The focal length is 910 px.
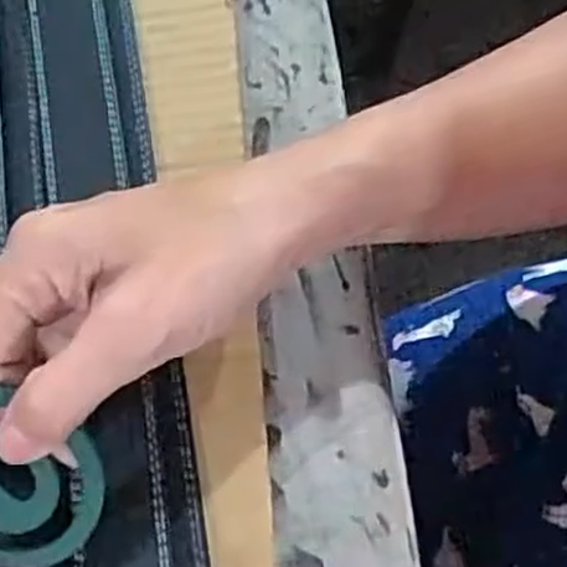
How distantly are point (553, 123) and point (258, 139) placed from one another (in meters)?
0.11

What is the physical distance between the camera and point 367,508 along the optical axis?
1.017ft

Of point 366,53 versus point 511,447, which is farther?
point 366,53

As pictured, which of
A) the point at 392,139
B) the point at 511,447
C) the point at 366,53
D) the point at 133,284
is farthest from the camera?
the point at 366,53

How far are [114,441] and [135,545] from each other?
3.3 centimetres

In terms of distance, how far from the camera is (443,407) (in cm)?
44.3

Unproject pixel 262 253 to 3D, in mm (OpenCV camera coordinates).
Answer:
(-6, -9, 267)

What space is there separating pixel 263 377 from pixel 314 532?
55mm

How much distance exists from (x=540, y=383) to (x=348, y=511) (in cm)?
15.5

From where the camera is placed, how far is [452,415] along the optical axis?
0.44 m

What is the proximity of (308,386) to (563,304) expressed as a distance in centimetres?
17.9

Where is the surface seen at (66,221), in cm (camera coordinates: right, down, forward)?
(-6.5, -1.9, 27.0)

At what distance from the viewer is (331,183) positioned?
0.912ft

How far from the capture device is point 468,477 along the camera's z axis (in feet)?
1.40

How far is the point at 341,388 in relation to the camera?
1.066 ft

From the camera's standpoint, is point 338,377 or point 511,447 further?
point 511,447

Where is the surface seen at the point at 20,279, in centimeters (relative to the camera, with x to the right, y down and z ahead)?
(-7.7, -0.1, 26.2)

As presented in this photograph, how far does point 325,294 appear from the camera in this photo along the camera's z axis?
0.34 meters

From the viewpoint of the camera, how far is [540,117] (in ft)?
1.08

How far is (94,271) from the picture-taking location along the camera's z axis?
26.1cm

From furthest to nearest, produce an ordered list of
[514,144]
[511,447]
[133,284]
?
[511,447] > [514,144] > [133,284]

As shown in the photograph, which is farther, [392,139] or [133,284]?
[392,139]

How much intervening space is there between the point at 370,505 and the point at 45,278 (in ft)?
0.43
